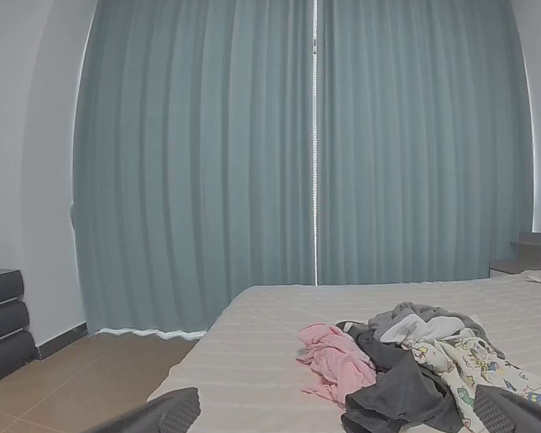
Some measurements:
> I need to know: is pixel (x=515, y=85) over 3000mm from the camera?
No
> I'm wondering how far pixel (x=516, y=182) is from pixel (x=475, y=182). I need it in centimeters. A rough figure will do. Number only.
38
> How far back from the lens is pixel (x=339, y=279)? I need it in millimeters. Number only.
1744
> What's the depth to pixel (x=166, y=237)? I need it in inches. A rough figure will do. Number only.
74
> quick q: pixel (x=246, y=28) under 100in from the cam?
Yes
